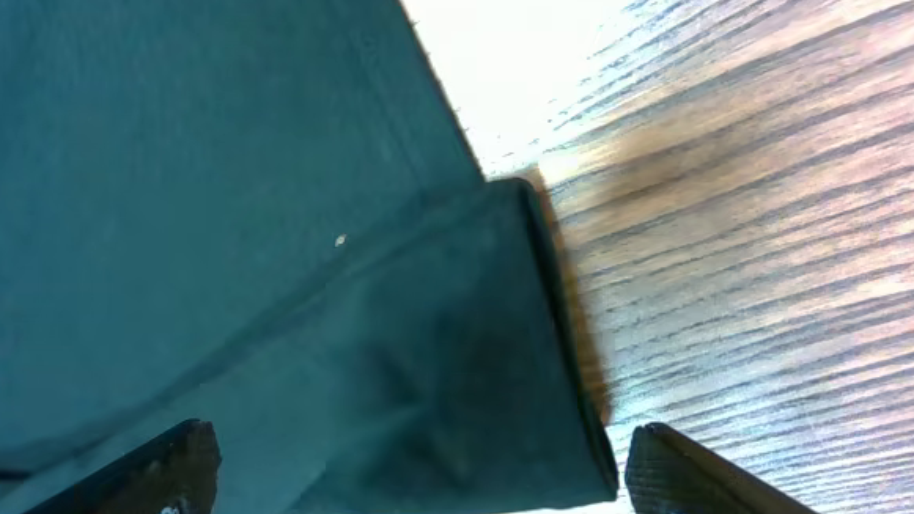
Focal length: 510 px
Measure how far the dark cloth seen at column 186, row 128 is from the gripper's fingertips. Use millimeters. 135 millimetres.
